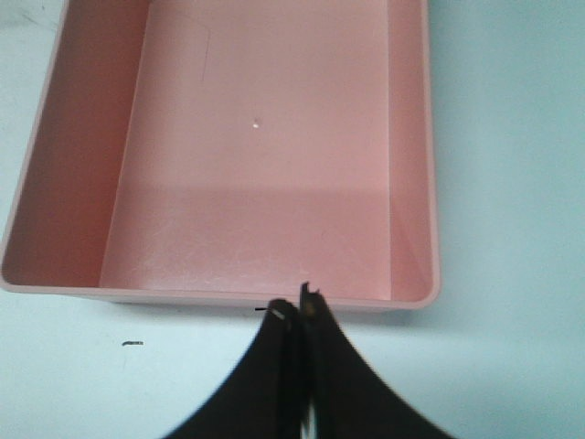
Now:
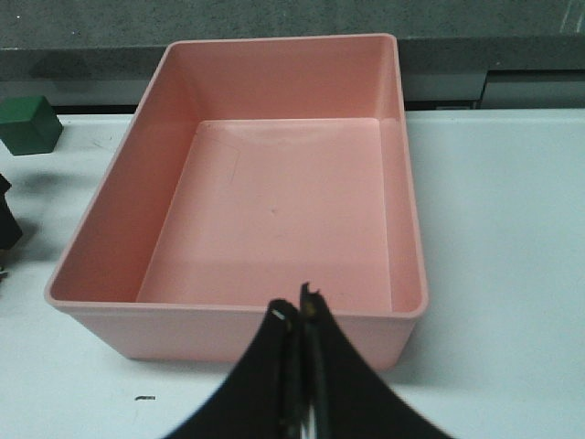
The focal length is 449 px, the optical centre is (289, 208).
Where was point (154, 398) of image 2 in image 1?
[141, 343]
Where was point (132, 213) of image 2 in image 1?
[85, 141]
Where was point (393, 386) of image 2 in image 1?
[387, 328]
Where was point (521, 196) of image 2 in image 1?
[549, 97]
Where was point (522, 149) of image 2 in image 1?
[558, 29]
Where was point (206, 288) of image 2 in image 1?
[185, 221]
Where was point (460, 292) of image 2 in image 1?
[465, 222]
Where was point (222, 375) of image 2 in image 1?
[211, 318]
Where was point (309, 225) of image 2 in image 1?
[299, 139]
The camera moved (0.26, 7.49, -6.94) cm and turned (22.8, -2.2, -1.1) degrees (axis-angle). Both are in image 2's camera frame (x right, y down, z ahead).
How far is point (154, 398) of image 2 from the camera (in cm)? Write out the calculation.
Same point in image 1: (141, 343)
Lens distortion: small
With the camera's turn undone = (141, 343) rotated by (-22.8, 2.2, 1.1) degrees = (122, 571)
Disparity in y = 571 - 398 = 173 px
Pixels from centre = 571 - 208 = 363 px
Depth = (focal length * move down - pixels from centre * move ahead) / disparity = (449 * 7.49 - 363 * (-6.94)) / 173 = (3363.01 - (-2519.22)) / 173 = 5882.23 / 173 = 34.0 cm
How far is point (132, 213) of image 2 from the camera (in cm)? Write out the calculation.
Same point in image 1: (85, 141)
Lens distortion: small
With the camera's turn undone = (85, 141) rotated by (-22.8, 2.2, 1.1) degrees = (102, 318)
Disparity in y = 318 - 213 = 105 px
Pixels from centre = 318 - 208 = 110 px
Depth = (focal length * move down - pixels from centre * move ahead) / disparity = (449 * 7.49 - 110 * (-6.94)) / 105 = (3363.01 - (-763.4)) / 105 = 4126.41 / 105 = 39.3 cm
